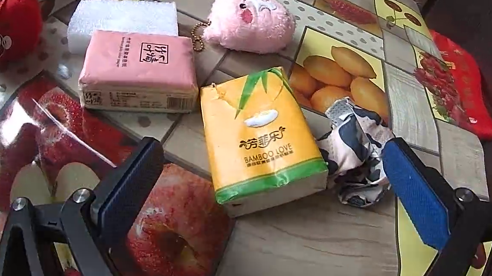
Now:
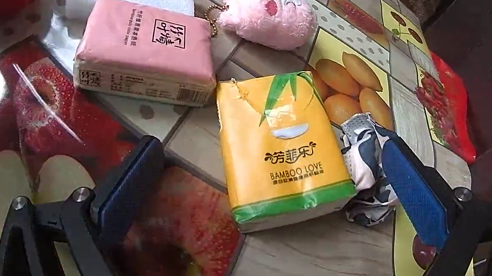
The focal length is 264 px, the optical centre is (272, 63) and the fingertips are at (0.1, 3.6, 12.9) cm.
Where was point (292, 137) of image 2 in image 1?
[263, 125]
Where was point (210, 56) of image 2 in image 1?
[192, 67]
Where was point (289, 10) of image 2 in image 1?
[264, 15]
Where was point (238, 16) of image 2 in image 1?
[219, 29]
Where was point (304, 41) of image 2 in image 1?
[286, 42]
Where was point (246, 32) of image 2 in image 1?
[228, 42]
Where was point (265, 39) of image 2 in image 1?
[246, 46]
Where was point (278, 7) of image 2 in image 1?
[253, 15]
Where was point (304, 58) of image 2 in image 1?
[291, 58]
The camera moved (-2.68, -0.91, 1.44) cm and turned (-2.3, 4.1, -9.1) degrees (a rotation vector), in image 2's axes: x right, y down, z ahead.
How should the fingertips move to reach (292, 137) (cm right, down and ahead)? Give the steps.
Match in image 1: (263, 125)
Lens distortion: small
Without the rotation = (263, 125) rotated by (2.3, -4.1, 9.1) degrees = (235, 111)
Disparity in x = 235 - 292 = -57 px
Pixels from centre = 235 - 272 = -37 px
Depth = (focal length × move right - pixels from centre × move ahead) / disparity = (264 × (-2.68) - (-37) × 1.44) / (-57) = (-707.52 - (-53.28)) / (-57) = -654.24 / (-57) = 11.5 cm
Right of the camera ≈ 0.9 cm
Down from the camera ≈ 3.4 cm
Offset = (right, down, depth) - fingertips = (0.9, 3.4, 11.5) - (0.1, 3.6, 12.9) = (0.8, -0.2, -1.4) cm
Would the fingertips close on that exact spot? yes
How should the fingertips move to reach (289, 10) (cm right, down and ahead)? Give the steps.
Match in image 1: (264, 15)
Lens distortion: small
Without the rotation = (264, 15) rotated by (2.3, -4.1, 9.1) degrees = (254, 2)
Disparity in x = 254 - 289 = -35 px
Pixels from centre = 254 - 272 = -18 px
Depth = (focal length × move right - pixels from centre × move ahead) / disparity = (264 × (-2.68) - (-18) × 1.44) / (-35) = (-707.52 - (-25.92)) / (-35) = -681.6 / (-35) = 19.5 cm
Right of the camera = (x - centre x) × depth / focal length = (289 - 272) × 19.5 / 264 = 1.3 cm
Down from the camera = (y - centre y) × depth / focal length = (10 - 63) × 19.5 / 264 = -3.9 cm
Offset = (right, down, depth) - fingertips = (1.3, -3.9, 19.5) - (0.1, 3.6, 12.9) = (1.2, -7.5, 6.6) cm
Would the fingertips close on that exact spot? no
